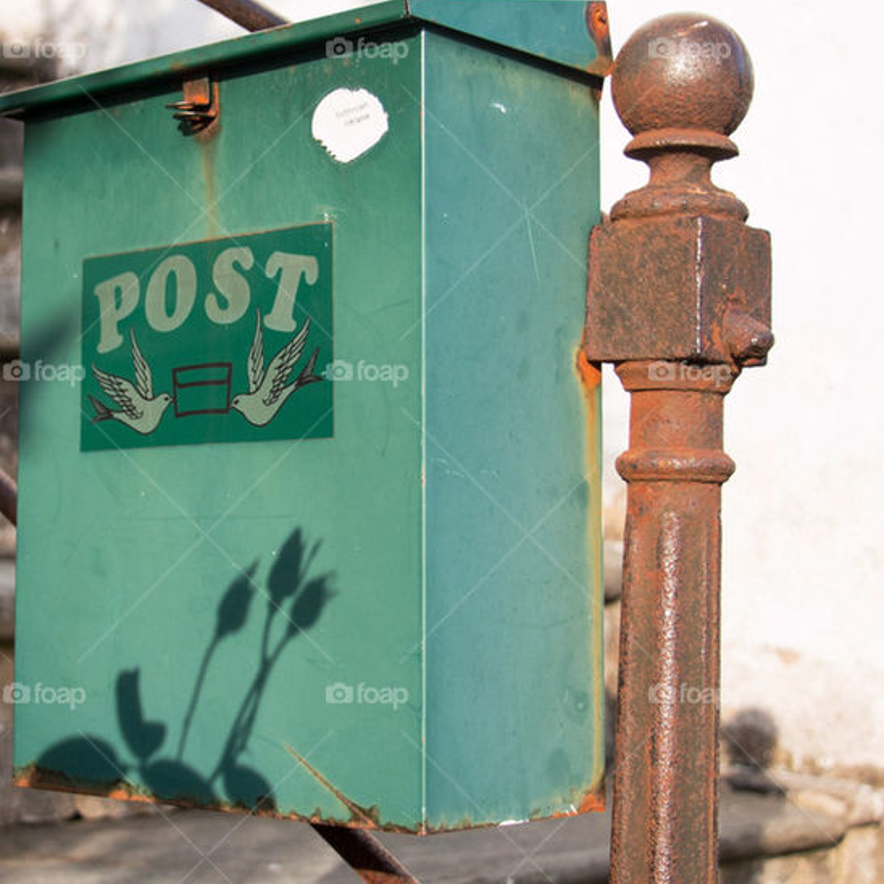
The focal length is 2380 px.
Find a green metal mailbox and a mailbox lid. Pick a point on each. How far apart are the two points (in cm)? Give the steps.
Green metal mailbox: pixel (315, 425), depth ≈ 114.1 cm
Mailbox lid: pixel (339, 36), depth ≈ 114.7 cm
Difference in the image plane ≈ 18.8 cm
Depth difference = 114.7 - 114.1 = 0.6 cm
Total distance = √(difference in the image plane² + depth difference²) = √(18.8² + 0.6²) = 18.8 cm
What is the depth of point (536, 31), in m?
1.174
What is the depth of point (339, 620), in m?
1.130
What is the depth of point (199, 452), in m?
1.194
